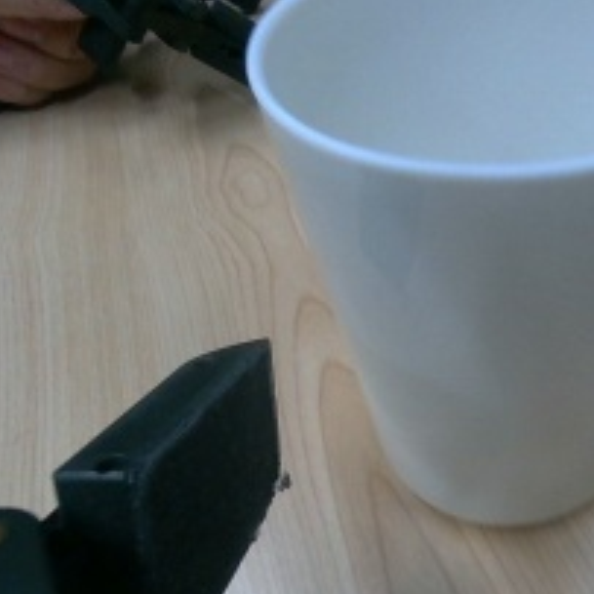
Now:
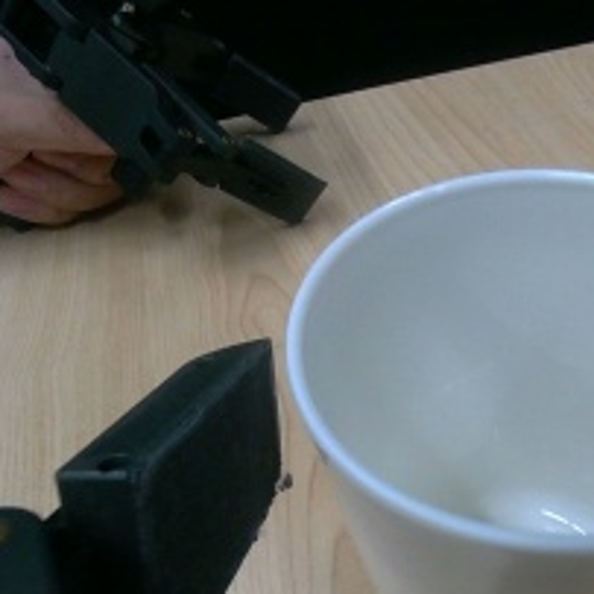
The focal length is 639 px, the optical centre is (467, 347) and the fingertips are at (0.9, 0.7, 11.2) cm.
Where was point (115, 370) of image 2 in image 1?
[98, 234]
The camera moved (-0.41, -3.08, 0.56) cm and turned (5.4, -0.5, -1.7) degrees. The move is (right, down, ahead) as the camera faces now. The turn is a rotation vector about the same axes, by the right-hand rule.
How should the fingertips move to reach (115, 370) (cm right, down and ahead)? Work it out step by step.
In image 1: (98, 234)
Lens distortion: small
With the camera's turn undone = (98, 234) rotated by (-5.4, 0.5, 1.7) degrees = (113, 285)
Disparity in y = 285 - 370 = -85 px
Pixels from centre = 285 - 347 = -62 px
Depth = (focal length * move down - pixels from centre * move ahead) / disparity = (639 * (-3.08) - (-62) * 0.56) / (-85) = (-1968.12 - (-34.72)) / (-85) = -1933.4 / (-85) = 22.7 cm
Right of the camera = (x - centre x) * depth / focal length = (115 - 467) * 22.7 / 639 = -12.5 cm
Down from the camera = (y - centre y) * depth / focal length = (370 - 347) * 22.7 / 639 = 0.8 cm
Offset = (right, down, depth) - fingertips = (-12.5, 0.8, 22.7) - (0.9, 0.7, 11.2) = (-13.4, 0.1, 11.5) cm
Would the fingertips close on that exact spot? no
